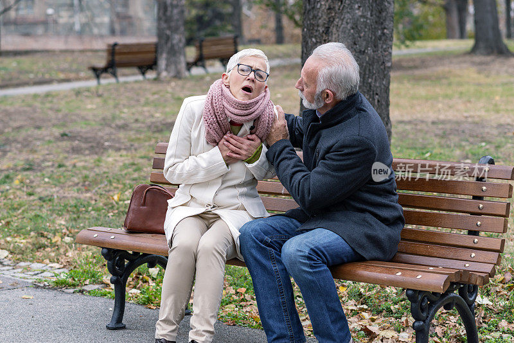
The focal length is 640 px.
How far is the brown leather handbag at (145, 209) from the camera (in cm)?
376.4
